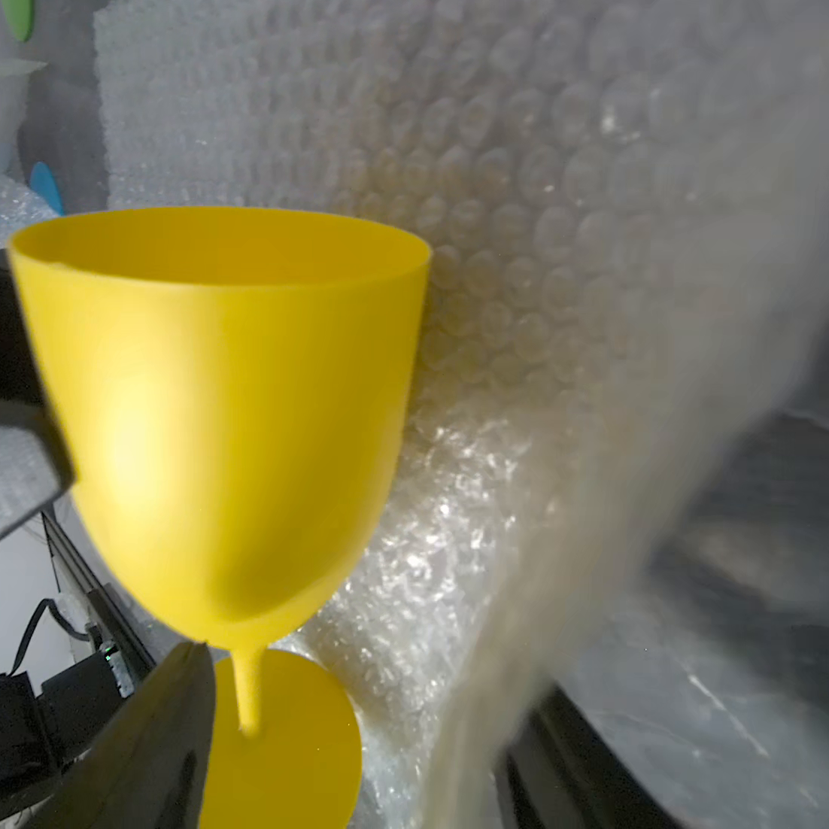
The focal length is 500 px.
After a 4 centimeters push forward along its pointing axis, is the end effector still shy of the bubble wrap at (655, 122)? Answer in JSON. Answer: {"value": false}
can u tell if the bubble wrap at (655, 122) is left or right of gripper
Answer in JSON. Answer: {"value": "right"}
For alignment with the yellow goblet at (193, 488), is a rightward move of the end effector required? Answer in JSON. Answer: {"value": false}
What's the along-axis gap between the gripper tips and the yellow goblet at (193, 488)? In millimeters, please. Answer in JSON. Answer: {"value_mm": 9}
